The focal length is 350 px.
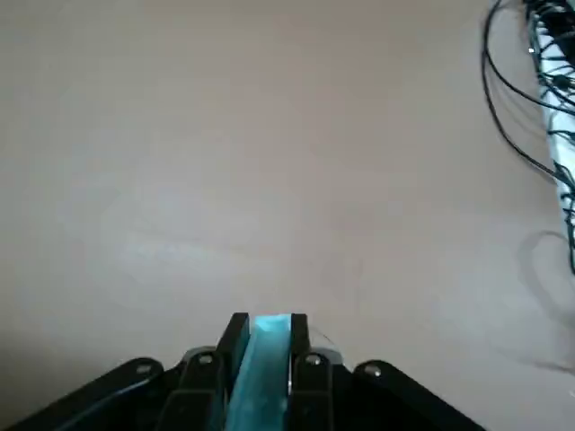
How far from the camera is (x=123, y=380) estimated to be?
0.10 metres

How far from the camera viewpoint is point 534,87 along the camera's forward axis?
606 mm

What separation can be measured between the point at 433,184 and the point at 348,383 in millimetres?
451

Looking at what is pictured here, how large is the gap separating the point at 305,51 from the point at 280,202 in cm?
28.9

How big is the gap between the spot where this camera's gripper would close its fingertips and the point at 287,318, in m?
0.01

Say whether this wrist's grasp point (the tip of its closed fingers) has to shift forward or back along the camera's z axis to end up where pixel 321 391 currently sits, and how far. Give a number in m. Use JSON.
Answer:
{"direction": "back", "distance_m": 0.068}

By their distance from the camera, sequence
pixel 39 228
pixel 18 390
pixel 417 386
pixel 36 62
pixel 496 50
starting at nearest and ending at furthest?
1. pixel 417 386
2. pixel 18 390
3. pixel 39 228
4. pixel 36 62
5. pixel 496 50

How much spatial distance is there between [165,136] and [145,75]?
12.0 cm

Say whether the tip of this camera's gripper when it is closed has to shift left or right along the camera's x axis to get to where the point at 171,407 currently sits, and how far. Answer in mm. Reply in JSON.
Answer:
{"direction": "left", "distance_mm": 19}

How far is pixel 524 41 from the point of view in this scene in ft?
2.14

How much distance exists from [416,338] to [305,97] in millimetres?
378

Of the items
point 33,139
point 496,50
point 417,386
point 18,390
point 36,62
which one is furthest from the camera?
point 496,50

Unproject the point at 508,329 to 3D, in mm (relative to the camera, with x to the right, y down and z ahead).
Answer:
(270, 135, 426)

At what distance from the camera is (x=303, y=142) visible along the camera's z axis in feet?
1.67

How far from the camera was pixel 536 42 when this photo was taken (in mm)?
655

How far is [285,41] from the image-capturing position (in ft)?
1.93

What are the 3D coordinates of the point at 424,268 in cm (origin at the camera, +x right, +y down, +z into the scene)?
(17.4, 6.2, 44.7)

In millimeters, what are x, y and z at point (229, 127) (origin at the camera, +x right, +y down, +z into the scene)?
(-86, -135, 505)

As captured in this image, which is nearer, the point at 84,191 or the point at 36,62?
the point at 84,191

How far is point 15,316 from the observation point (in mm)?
375

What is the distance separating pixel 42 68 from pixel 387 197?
0.54 metres

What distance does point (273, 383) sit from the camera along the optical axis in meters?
0.13

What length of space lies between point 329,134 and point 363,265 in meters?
0.20

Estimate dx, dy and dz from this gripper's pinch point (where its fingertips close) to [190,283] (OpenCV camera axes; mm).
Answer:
(-107, 23, 254)

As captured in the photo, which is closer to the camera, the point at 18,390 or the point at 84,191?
the point at 18,390

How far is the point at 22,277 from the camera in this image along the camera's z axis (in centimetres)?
39.2

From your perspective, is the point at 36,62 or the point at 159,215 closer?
the point at 159,215
